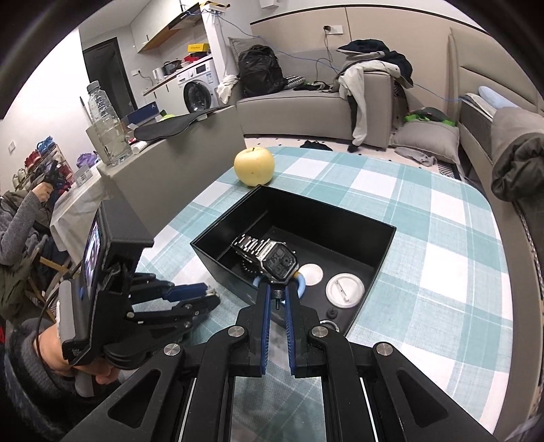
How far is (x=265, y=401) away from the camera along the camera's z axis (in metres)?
0.150

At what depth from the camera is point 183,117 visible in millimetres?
436

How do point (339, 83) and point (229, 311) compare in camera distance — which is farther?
point (339, 83)

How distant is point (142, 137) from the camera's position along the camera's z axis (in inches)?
14.15

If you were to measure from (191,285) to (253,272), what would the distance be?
75 millimetres

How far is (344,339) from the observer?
7.3 cm

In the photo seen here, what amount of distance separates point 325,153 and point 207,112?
0.291m

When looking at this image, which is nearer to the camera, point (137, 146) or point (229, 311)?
point (229, 311)

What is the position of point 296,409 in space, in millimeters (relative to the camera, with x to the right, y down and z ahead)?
(17, 156, 141)

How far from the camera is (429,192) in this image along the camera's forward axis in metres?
0.306

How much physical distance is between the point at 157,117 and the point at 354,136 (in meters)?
1.388

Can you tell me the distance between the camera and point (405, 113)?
4.199ft

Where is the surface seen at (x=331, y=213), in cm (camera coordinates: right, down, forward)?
(5.6, -2.4, 21.6)

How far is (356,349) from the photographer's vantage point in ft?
0.229

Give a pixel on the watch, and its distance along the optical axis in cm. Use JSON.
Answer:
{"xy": [272, 260], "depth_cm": 21.5}

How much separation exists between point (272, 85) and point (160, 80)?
5.957 feet

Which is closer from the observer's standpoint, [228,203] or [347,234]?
[347,234]

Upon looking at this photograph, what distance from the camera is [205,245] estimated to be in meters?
0.221

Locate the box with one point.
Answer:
[380, 258]
